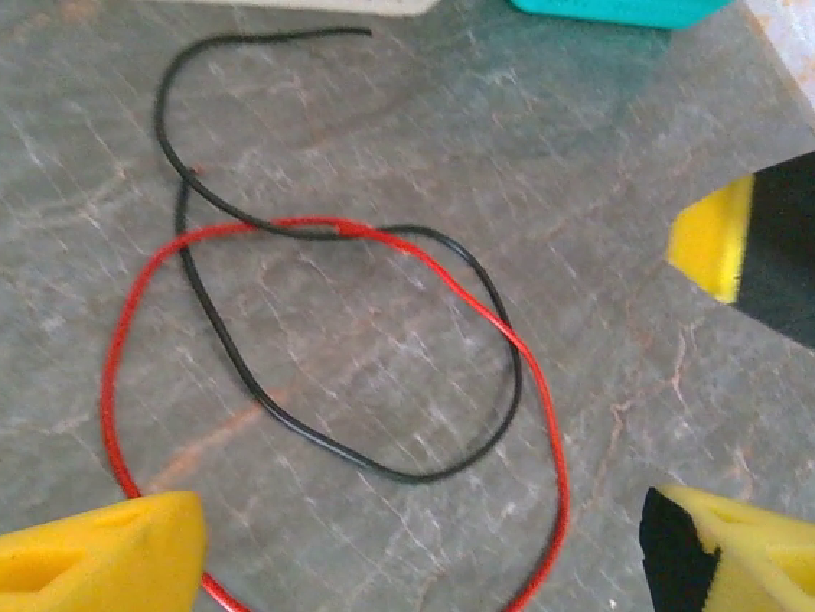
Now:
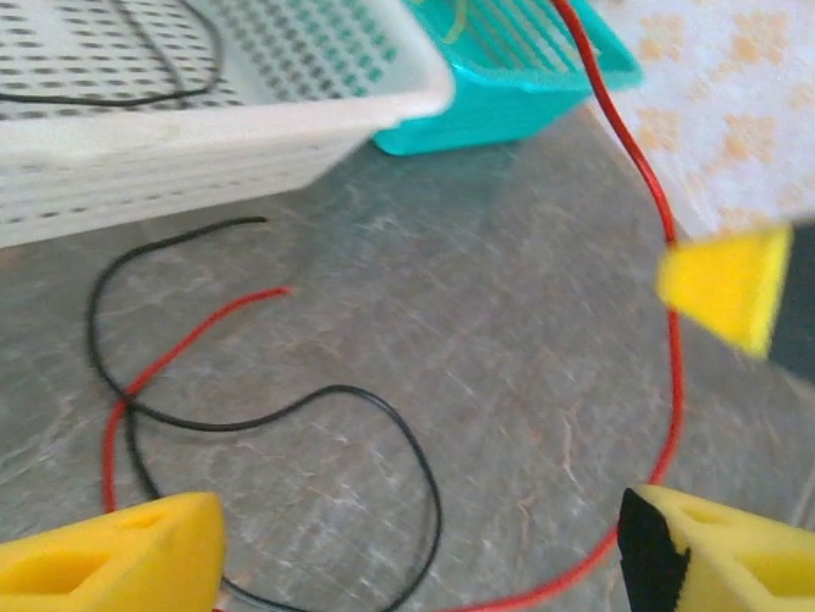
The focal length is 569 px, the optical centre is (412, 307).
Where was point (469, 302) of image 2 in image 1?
[587, 182]
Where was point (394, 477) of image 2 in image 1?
[471, 339]
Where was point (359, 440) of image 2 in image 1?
[437, 291]
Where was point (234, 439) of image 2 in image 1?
[296, 251]
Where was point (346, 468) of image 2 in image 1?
[418, 315]
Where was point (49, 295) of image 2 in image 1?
[122, 59]
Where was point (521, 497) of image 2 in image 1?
[616, 400]
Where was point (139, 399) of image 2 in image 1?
[200, 183]
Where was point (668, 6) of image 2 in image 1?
out of view
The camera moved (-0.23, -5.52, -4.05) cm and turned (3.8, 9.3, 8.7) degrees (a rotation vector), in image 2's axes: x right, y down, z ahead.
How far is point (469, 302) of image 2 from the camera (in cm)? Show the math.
In image 1: (587, 182)
Lens distortion: small
Corrected for the turn = (587, 182) rotated by (-3.8, -9.3, -8.7) degrees = (472, 207)
Disparity in y = 207 - 302 = -95 px
Pixels from centre = 207 - 307 = -100 px
Depth = (focal length · move down - pixels from centre · move ahead) / disparity = (569 · (-5.52) - (-100) · (-4.05)) / (-95) = (-3140.88 - 405) / (-95) = -3545.88 / (-95) = 37.3 cm
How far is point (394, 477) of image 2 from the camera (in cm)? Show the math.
In image 1: (471, 339)
Lens distortion: small
Corrected for the turn = (471, 339) rotated by (-3.8, -9.3, -8.7) degrees = (386, 374)
Disparity in y = 374 - 477 = -103 px
Pixels from centre = 374 - 307 = 67 px
Depth = (focal length · move down - pixels from centre · move ahead) / disparity = (569 · (-5.52) - 67 · (-4.05)) / (-103) = (-3140.88 - (-271.35)) / (-103) = -2869.53 / (-103) = 27.9 cm
